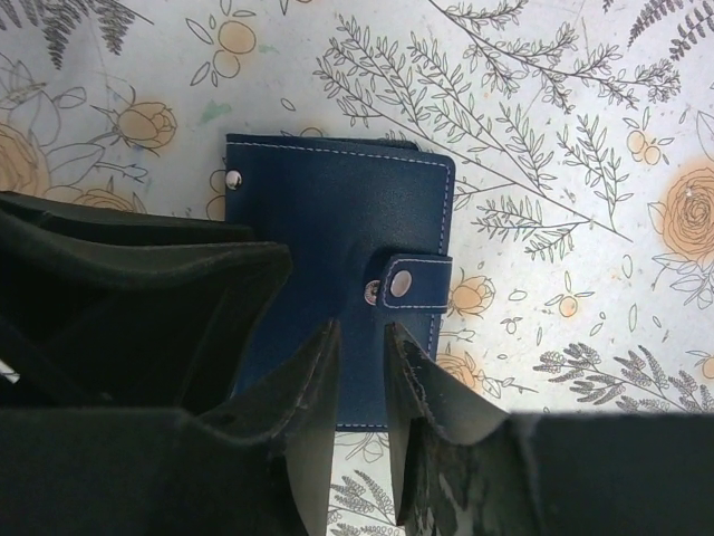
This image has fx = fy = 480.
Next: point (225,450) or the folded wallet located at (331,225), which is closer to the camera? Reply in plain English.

Closer: point (225,450)

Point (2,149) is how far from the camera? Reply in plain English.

The depth is 0.163 m.

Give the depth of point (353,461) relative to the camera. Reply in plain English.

Estimated at 0.202 m.

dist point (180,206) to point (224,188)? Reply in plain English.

About 0.019 m apart.

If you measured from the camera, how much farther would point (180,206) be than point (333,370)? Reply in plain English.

0.047 m behind.

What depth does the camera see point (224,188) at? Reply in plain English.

Around 0.172 m.

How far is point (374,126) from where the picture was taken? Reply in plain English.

Depth: 0.185 m.

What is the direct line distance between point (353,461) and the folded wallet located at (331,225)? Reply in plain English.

Just about 0.101 m.

